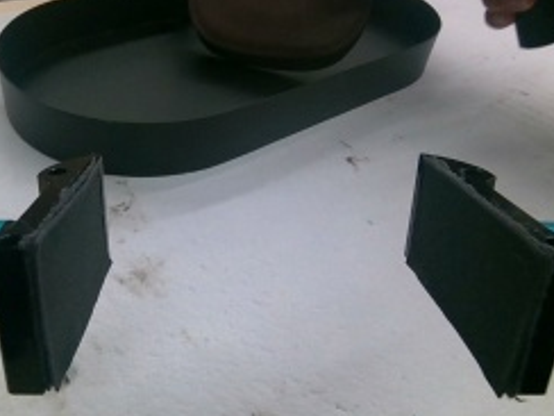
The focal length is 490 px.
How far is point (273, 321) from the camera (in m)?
0.176
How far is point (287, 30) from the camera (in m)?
0.287
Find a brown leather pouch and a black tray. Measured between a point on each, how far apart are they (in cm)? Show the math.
Brown leather pouch: pixel (280, 19), depth ≈ 28.6 cm
Black tray: pixel (121, 92), depth ≈ 28.4 cm
Difference in the image plane ≈ 10.1 cm
Depth difference = 28.6 − 28.4 = 0.2 cm
Distance = √(difference in the image plane² + depth difference²) = √(10.1² + 0.2²) = 10.1 cm
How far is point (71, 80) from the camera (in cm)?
28.9
